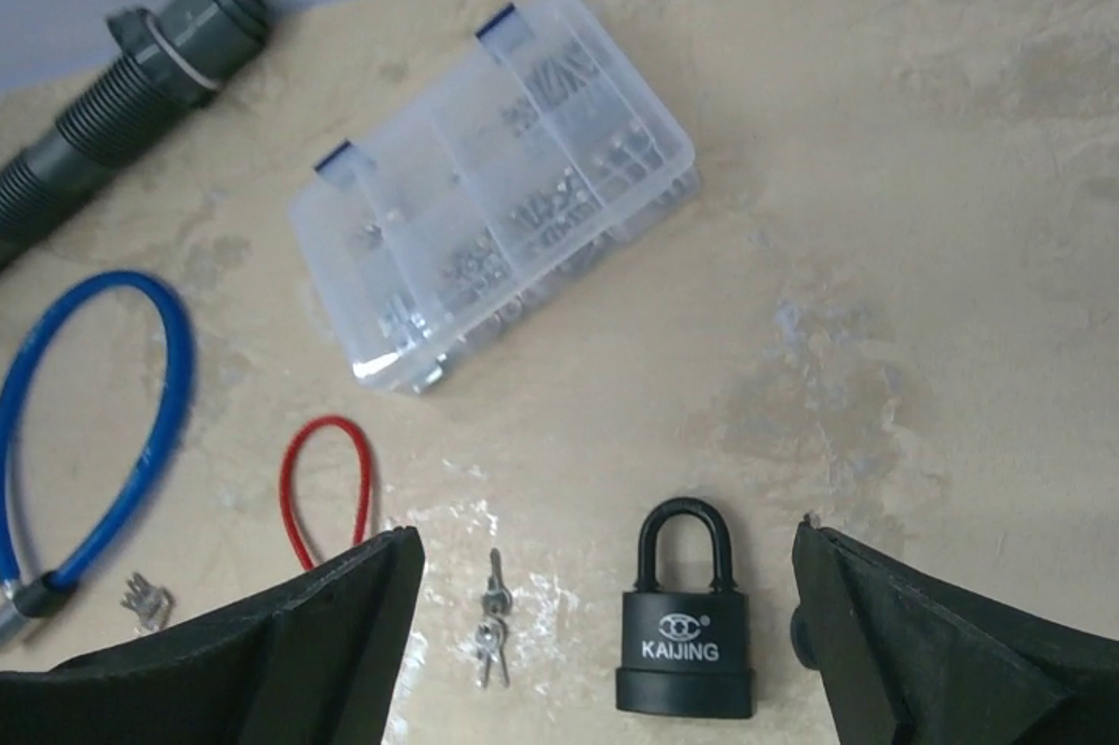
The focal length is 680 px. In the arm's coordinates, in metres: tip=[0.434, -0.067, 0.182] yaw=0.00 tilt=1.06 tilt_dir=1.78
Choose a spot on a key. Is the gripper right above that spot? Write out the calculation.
Key: at (497, 601)
Spot straight below the gripper: (732, 560)
Error right in the picture ≈ -0.120 m
Error up in the picture ≈ -0.017 m
Picture right, in the arm's axes = (cos(yaw), sin(yaw)) = (cos(0.00), sin(0.00)) = (1.000, 0.000)
Picture up, in the arm's axes = (-sin(yaw), cos(yaw)) = (0.000, 1.000)
Move = error right * picture right + error up * picture up = -0.120 * (1.000, 0.000) + (-0.017) * (0.000, 1.000) = (-0.120, -0.017) m
Goal = tip + move = (0.434, -0.067) + (-0.120, -0.017) = (0.314, -0.084) m
Distance to move = sqrt((-0.120)^2 + (-0.017)^2) = 0.121 m
Lined up (within 0.02 m)? 0.121 >= 0.02, so no
